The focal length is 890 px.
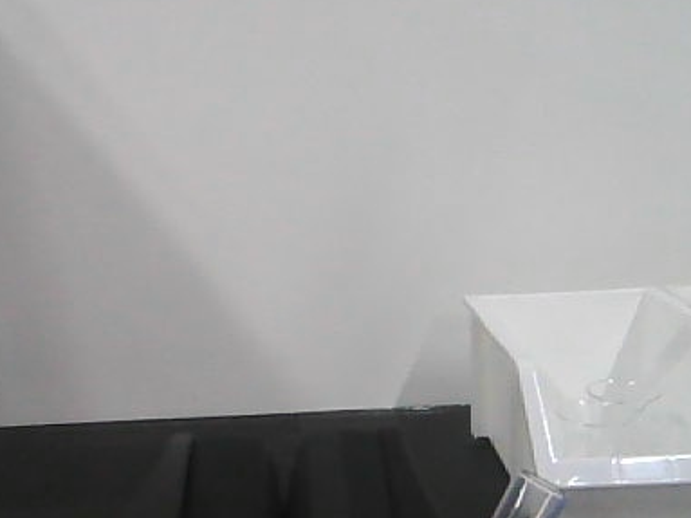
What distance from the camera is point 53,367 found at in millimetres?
799

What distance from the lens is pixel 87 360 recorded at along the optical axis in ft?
2.621

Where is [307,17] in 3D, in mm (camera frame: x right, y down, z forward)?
(-32, -205, 761)

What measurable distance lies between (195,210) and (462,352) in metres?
0.271

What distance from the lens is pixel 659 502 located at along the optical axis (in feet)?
1.794

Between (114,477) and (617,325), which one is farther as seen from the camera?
(617,325)

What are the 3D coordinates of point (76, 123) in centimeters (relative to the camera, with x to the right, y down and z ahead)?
(-23.3, -11.7, 76.7)

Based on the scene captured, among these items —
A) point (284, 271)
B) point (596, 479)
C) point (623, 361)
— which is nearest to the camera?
point (596, 479)

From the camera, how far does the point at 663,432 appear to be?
2.112ft

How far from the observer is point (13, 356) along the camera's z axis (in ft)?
2.607

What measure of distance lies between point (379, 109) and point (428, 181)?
0.076m

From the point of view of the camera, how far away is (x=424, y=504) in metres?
0.100

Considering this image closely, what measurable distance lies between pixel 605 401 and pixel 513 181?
201mm

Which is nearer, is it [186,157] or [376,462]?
[376,462]

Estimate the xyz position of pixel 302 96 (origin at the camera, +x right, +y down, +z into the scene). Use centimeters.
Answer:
(-3.7, -14.0, 77.1)

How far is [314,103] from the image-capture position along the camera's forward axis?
0.772 meters

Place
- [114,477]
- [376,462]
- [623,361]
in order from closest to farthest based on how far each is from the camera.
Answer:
[376,462]
[114,477]
[623,361]

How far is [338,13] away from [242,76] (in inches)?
3.81

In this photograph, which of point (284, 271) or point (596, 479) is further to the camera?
point (284, 271)

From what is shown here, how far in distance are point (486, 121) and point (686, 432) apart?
0.994 feet

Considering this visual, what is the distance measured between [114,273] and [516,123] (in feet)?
1.233

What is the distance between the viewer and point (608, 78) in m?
0.778

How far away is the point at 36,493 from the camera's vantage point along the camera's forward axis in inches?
25.60
